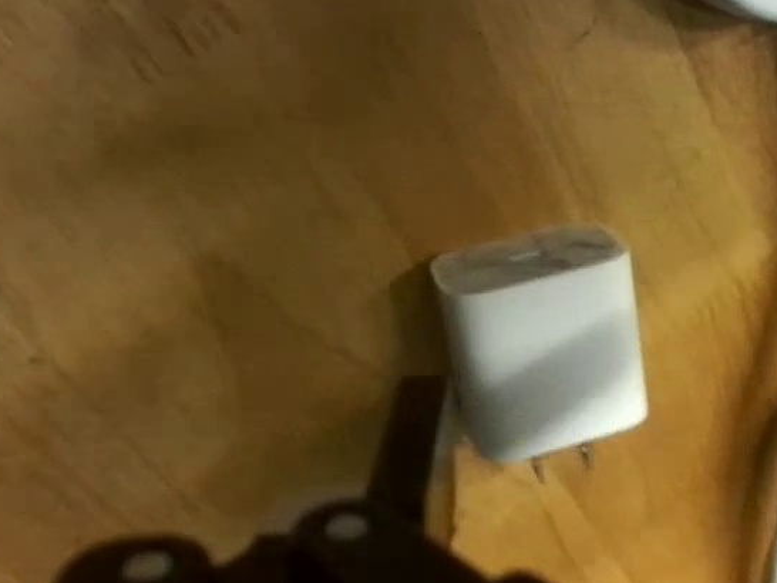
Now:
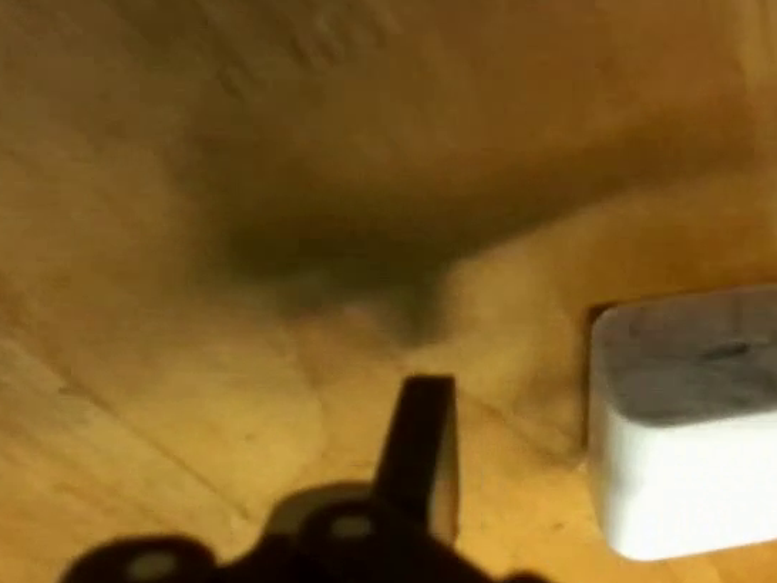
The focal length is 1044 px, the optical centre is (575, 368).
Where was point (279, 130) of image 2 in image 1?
[176, 104]
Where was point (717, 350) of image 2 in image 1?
[521, 250]
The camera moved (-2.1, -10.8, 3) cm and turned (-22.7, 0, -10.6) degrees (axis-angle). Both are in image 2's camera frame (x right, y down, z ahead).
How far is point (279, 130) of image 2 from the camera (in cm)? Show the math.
Match in image 1: (176, 104)
Lens distortion: small
Corrected for the turn = (176, 104) rotated by (22.7, 0, 10.6) degrees = (196, -508)
Disparity in y = -508 − 130 = -638 px
Pixels from centre = -508 − 368 = -876 px
Depth = (focal length × move down − pixels from centre × move ahead) ÷ disparity = (1044 × (-10.8) − (-876) × 3) ÷ (-638) = (-11275.2 − (-2628)) ÷ (-638) = -8647.2 ÷ (-638) = 13.6 cm
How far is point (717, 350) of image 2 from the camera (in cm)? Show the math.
Match in image 1: (521, 250)
Lens distortion: small
Corrected for the turn = (521, 250) rotated by (22.7, 0, 10.6) degrees = (582, -221)
Disparity in y = -221 − 350 = -571 px
Pixels from centre = -221 − 368 = -589 px
Depth = (focal length × move down − pixels from centre × move ahead) ÷ disparity = (1044 × (-10.8) − (-589) × 3) ÷ (-571) = (-11275.2 − (-1767)) ÷ (-571) = -9508.2 ÷ (-571) = 16.7 cm
